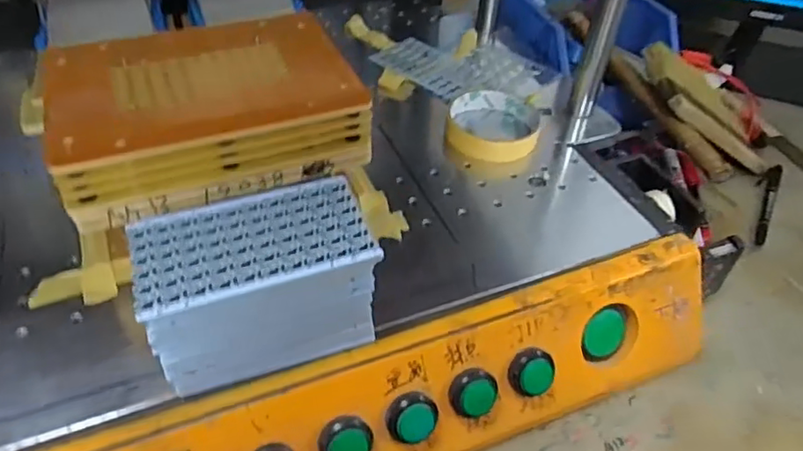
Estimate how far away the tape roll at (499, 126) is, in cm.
50.8
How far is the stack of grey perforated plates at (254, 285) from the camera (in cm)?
32.8
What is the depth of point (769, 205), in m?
0.580
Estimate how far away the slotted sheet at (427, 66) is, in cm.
58.9
